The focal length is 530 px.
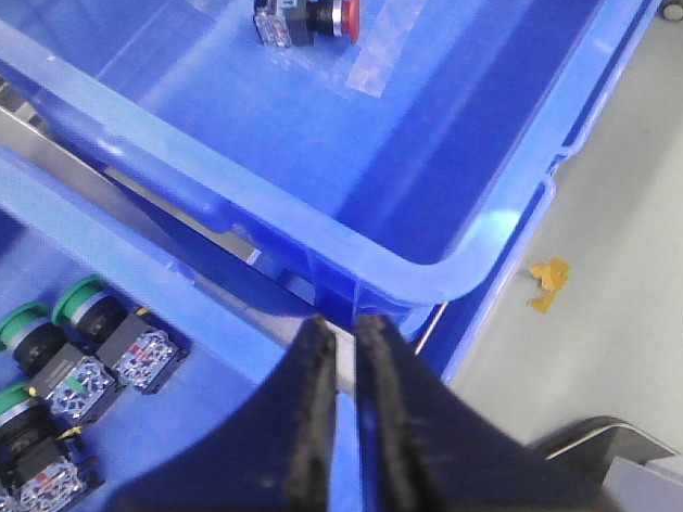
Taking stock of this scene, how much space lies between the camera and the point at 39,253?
1.169 feet

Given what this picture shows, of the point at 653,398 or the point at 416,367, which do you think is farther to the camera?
the point at 653,398

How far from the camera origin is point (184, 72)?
1.339ft

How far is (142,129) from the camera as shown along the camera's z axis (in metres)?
0.22

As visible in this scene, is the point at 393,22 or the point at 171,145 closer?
the point at 171,145

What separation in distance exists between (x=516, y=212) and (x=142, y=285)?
144mm

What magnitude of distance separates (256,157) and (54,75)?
0.557 ft

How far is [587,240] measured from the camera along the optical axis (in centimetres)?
114.4

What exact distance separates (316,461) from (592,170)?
4.179ft

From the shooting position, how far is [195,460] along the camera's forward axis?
65 millimetres

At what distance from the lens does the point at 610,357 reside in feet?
3.41

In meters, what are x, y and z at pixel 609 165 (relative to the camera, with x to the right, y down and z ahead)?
(0.597, -0.202, 1.192)

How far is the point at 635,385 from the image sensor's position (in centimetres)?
99.7

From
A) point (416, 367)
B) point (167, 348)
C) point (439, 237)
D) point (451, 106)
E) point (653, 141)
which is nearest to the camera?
point (416, 367)

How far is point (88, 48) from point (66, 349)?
0.22m

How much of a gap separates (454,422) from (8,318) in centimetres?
32.3

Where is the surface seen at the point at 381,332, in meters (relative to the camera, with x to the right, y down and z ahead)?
(0.008, 0.015, 0.109)

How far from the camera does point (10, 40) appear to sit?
0.753ft

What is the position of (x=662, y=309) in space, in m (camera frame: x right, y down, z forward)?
(0.629, 0.104, 1.062)

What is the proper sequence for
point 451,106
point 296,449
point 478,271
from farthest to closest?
point 451,106 → point 478,271 → point 296,449

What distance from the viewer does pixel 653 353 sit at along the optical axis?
102.4 centimetres

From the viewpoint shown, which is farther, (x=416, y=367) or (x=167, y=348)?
(x=167, y=348)

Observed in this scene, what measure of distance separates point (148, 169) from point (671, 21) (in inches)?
58.82
